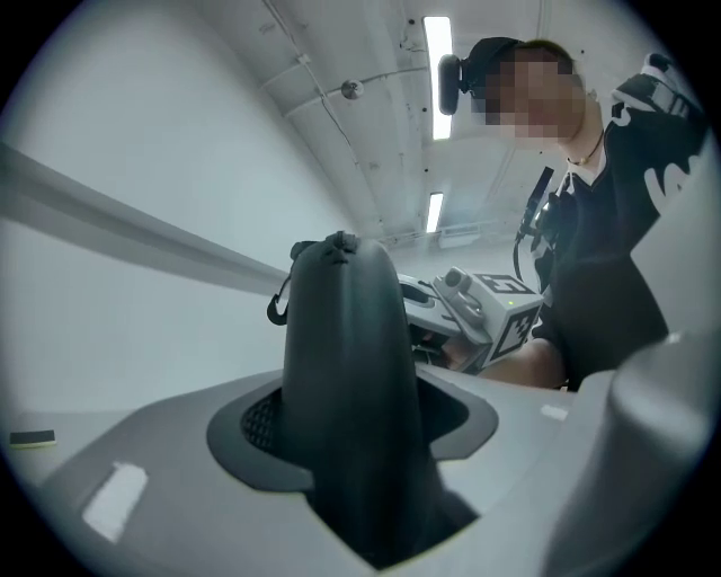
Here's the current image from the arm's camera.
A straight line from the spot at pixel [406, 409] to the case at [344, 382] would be 0.03 meters long.
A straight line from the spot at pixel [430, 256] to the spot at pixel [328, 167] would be 2.97 meters long.
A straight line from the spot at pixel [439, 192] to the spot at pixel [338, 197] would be 1.59 meters long.
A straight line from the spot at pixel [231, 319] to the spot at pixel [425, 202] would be 3.17 meters long.
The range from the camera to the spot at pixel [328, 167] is 1.95 meters.
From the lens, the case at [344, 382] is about 0.07 meters away.
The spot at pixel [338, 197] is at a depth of 2.38 meters.
